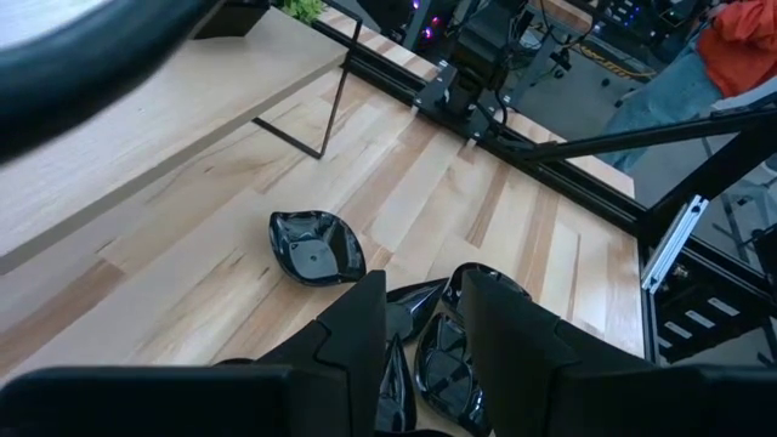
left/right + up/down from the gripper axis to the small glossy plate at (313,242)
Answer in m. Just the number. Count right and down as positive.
[-0.086, 0.093]
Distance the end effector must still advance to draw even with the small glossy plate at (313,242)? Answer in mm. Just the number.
255
